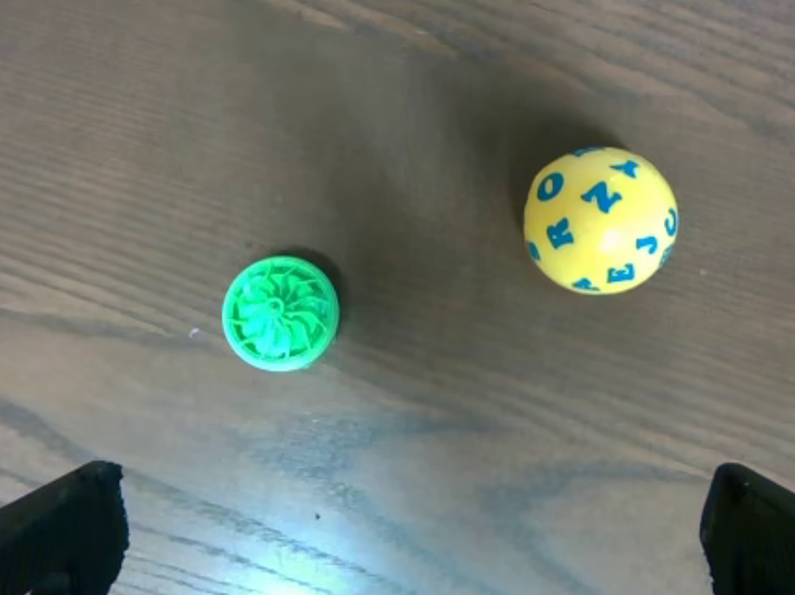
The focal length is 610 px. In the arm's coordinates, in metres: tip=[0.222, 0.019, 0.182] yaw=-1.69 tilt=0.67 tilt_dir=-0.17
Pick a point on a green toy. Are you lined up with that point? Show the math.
Green toy: at (282, 301)
Where the gripper would land, going straight down: (385, 443)
Gap right in the picture: about -0.047 m
Gap up in the picture: about 0.062 m
Picture right, in the arm's axes = (cos(yaw), sin(yaw)) = (cos(-1.69), sin(-1.69)) = (-0.119, -0.993)
Picture up, in the arm's axes = (-sin(yaw), cos(yaw)) = (0.993, -0.119)
Move = gap right * picture right + gap up * picture up = -0.047 * (-0.119, -0.993) + 0.062 * (0.993, -0.119) = (0.067, 0.039) m
Target = tip + move = (0.222, 0.019) + (0.067, 0.039) = (0.289, 0.058) m
Distance to move = sqrt(0.067^2 + 0.039^2) = 0.078 m
Lined up (within 0.02 m)? 0.078 >= 0.02, so no
